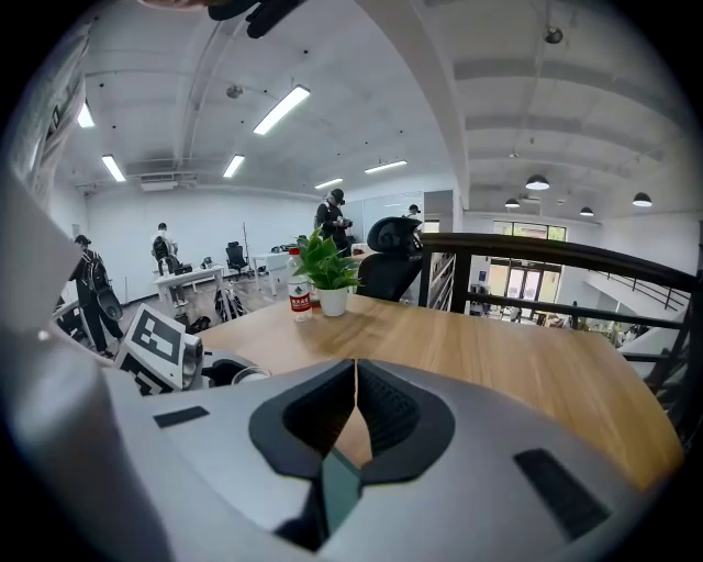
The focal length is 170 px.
Report the depth value at pixel (279, 138).
10.6 feet
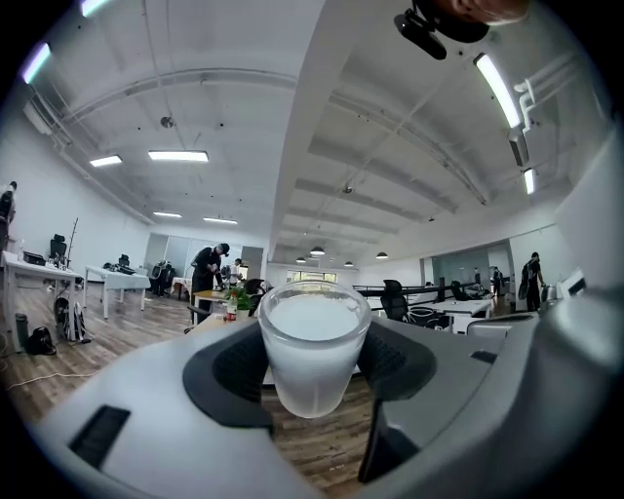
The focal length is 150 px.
Report the depth value at pixel (202, 256).
7.9 feet
